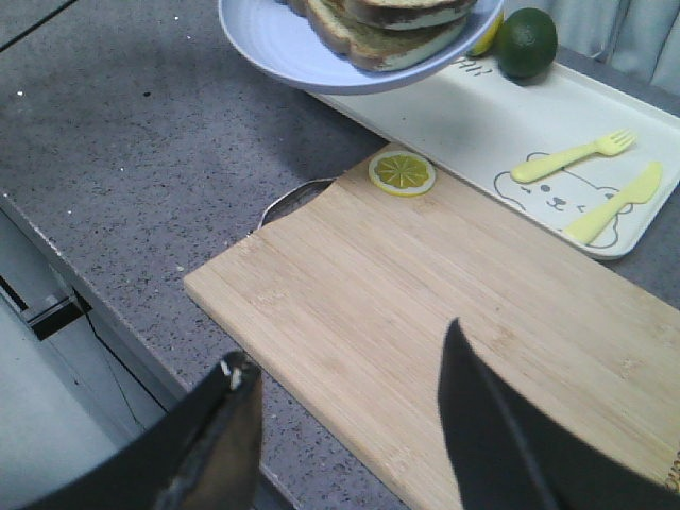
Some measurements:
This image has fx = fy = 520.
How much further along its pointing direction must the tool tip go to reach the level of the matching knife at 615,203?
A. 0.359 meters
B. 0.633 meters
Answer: A.
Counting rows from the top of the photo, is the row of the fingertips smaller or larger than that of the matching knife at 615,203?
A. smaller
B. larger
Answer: B.
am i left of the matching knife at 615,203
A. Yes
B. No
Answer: A.
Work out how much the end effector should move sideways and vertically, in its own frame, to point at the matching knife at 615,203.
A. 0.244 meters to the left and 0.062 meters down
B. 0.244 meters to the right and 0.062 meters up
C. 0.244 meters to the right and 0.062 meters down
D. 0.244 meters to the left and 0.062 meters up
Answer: C.
